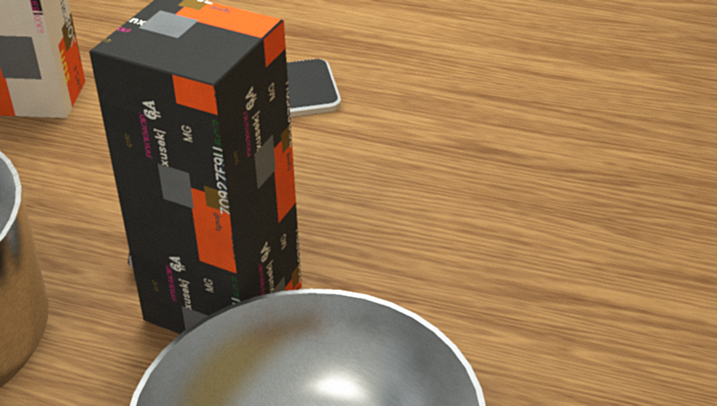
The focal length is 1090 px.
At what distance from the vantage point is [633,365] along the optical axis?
655 mm

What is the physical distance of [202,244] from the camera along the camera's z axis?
615mm

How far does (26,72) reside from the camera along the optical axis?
0.837 metres

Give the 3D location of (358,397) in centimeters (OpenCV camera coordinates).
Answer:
(0.0, 11.2, 62.7)

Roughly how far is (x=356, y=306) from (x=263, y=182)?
0.090 metres

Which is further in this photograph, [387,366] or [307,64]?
[307,64]

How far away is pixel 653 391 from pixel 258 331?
0.770 ft

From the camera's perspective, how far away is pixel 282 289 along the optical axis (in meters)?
0.683

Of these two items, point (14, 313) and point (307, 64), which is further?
point (307, 64)

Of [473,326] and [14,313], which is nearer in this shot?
[14,313]

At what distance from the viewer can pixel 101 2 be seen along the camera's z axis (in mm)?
1004

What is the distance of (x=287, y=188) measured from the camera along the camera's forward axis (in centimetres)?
64.6

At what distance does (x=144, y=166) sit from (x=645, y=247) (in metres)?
0.346

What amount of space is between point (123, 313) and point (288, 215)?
13.0 centimetres

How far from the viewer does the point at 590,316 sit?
687mm

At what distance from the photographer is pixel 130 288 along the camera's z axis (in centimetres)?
71.3

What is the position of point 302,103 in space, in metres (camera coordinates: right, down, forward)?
(-0.044, -0.079, 0.859)

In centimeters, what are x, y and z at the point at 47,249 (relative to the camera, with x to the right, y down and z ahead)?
(-21.3, 3.2, 74.3)

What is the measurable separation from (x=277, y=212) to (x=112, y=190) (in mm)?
198

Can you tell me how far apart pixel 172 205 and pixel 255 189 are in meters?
0.047

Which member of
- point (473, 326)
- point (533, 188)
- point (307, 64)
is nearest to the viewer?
point (473, 326)

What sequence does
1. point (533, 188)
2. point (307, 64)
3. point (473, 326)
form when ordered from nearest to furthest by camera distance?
point (473, 326)
point (533, 188)
point (307, 64)

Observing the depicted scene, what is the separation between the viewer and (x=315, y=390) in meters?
0.632
